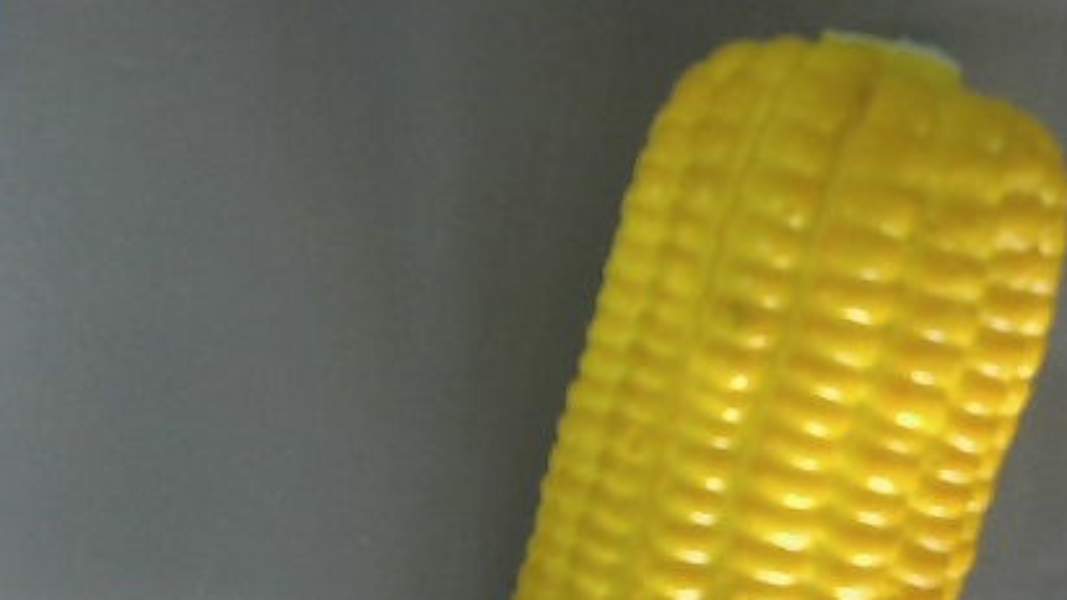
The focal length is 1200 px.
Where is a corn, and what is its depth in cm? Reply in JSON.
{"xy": [821, 328], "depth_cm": 11.7}
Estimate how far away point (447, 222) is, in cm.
16.3
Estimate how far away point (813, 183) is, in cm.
11.7
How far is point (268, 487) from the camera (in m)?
0.167
